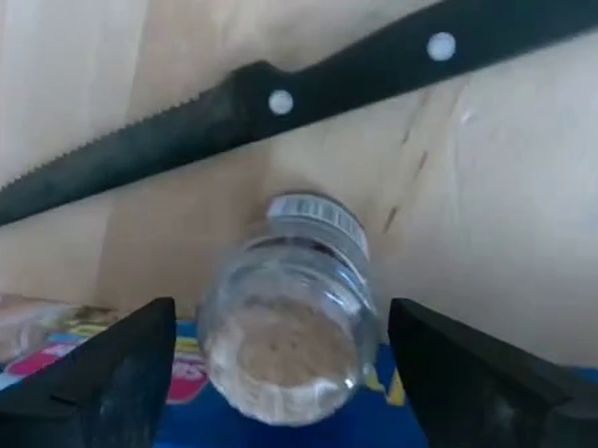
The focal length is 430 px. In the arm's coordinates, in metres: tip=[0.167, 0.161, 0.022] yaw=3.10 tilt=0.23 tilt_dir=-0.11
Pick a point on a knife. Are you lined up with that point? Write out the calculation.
Knife: pixel (275, 99)
Where the gripper would land: (286, 314)
Offset right in the image: about -0.007 m
Offset up in the image: about 0.051 m
Image right, in the arm's axes = (cos(yaw), sin(yaw)) = (cos(3.10), sin(3.10)) = (-0.999, 0.042)
Image up, in the arm's axes = (-sin(yaw), cos(yaw)) = (-0.042, -0.999)
Move = offset right * image right + offset up * image up = -0.007 * (-0.999, 0.042) + 0.051 * (-0.042, -0.999) = (0.005, -0.051) m
New position = tip + move = (0.167, 0.161) + (0.005, -0.051) = (0.172, 0.110) m
Distance to move = sqrt(0.005^2 + (-0.051)^2) = 0.051 m
Lined up (within 0.02 m)? 0.051 >= 0.02, so no
